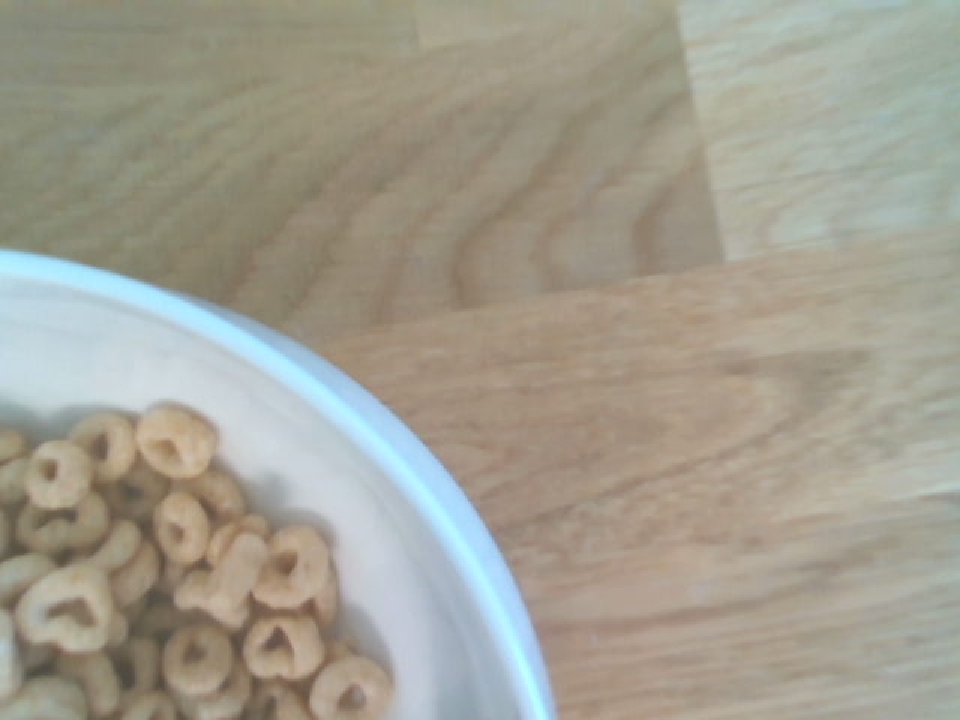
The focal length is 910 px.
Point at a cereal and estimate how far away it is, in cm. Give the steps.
Position in the image: (174, 441)
Endpoints: (137, 423), (209, 459)
Apparent span = √((209 - 137)² + (459 - 423)²) = 80 px
Physical span ≈ 1.3 cm
Distance from the camera = focal length × physical span / apparent span = 910 × 1.3 / 80 = 14.8 cm
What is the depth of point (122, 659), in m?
0.150
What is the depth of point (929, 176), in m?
0.175
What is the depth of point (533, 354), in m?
0.172
